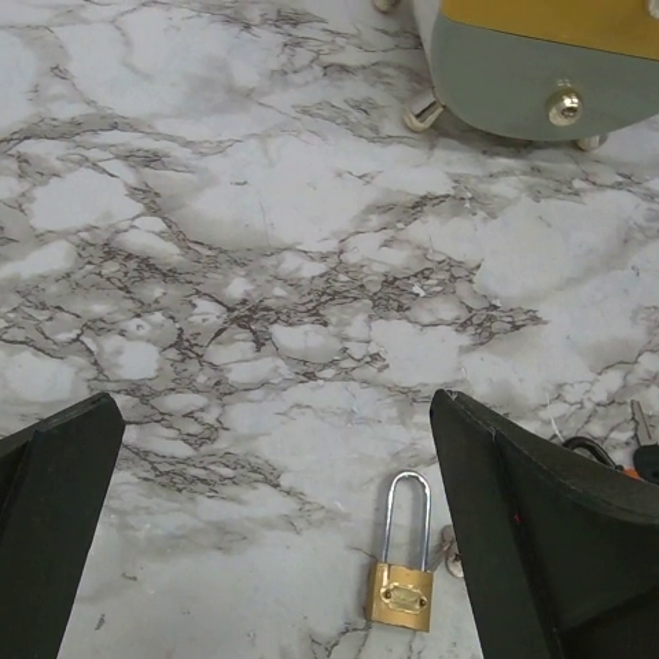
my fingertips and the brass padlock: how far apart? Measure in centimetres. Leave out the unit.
15.0
